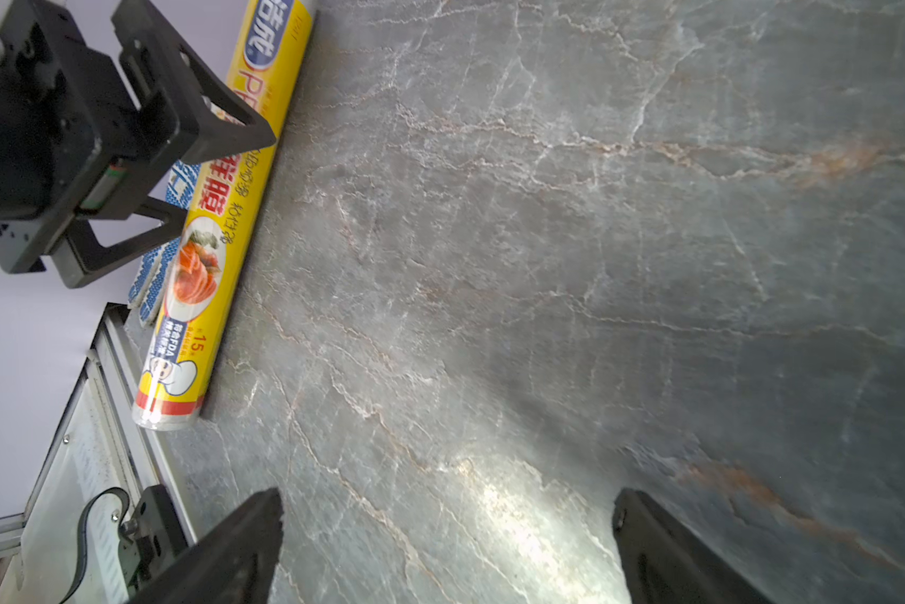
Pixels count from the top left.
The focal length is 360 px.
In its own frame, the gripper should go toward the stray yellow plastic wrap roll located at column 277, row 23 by 113 millimetres left and 143 millimetres up.
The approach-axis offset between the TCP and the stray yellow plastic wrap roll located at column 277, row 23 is 232 millimetres.
